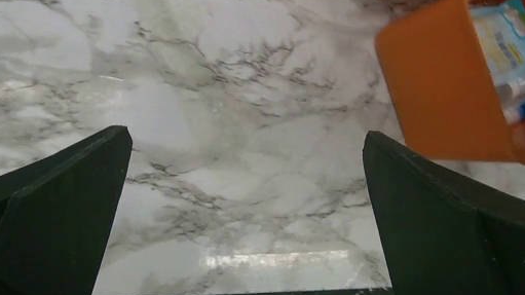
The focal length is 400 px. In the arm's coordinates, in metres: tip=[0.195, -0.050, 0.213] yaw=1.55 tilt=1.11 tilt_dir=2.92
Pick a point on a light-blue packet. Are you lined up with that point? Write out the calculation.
Light-blue packet: pixel (516, 49)
Going straight down, the gripper lands at: (163, 157)
Gap right in the picture ≈ 0.359 m
Gap up in the picture ≈ 0.115 m
Picture right, in the arm's axes = (cos(yaw), sin(yaw)) = (cos(1.55), sin(1.55)) = (0.021, 1.000)
Picture up, in the arm's axes = (-sin(yaw), cos(yaw)) = (-1.000, 0.021)
Move = gap right · picture right + gap up · picture up = 0.359 · (0.021, 1.000) + 0.115 · (-1.000, 0.021) = (-0.107, 0.361) m
Target = tip + move = (0.195, -0.050) + (-0.107, 0.361) = (0.088, 0.311) m
Distance to move = √((-0.107)² + 0.361²) = 0.377 m
Lined up (within 0.02 m)? 0.377 ≥ 0.02, so no
